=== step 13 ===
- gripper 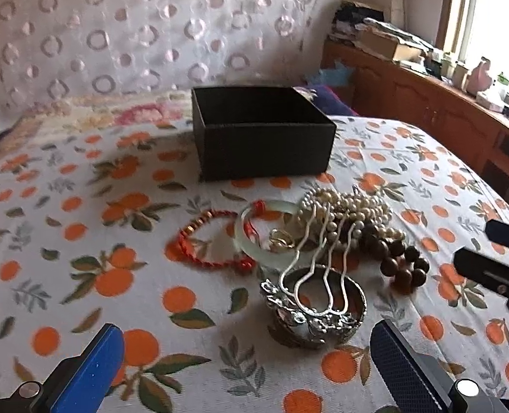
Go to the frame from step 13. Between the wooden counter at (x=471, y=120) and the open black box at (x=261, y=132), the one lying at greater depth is the wooden counter.
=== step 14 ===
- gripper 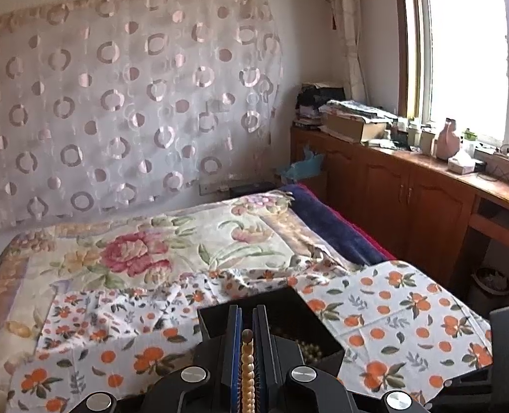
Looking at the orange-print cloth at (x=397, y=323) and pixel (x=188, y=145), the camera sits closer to the orange-print cloth at (x=397, y=323).
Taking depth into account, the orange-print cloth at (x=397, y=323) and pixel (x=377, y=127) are 62 inches apart.
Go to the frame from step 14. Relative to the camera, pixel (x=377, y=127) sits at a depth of 67 inches.
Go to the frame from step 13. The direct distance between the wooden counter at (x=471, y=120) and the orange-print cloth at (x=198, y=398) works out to 58 inches.
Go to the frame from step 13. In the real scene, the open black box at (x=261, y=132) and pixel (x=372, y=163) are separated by 6 inches, point to point.
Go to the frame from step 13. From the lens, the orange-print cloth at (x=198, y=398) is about 5 inches away.
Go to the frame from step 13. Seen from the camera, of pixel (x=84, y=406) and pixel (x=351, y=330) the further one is pixel (x=351, y=330).
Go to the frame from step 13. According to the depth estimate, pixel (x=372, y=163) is 14 inches from the camera.
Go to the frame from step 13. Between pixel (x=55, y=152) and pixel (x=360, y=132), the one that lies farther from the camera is pixel (x=360, y=132).
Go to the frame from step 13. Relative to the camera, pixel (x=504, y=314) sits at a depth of 7 inches.
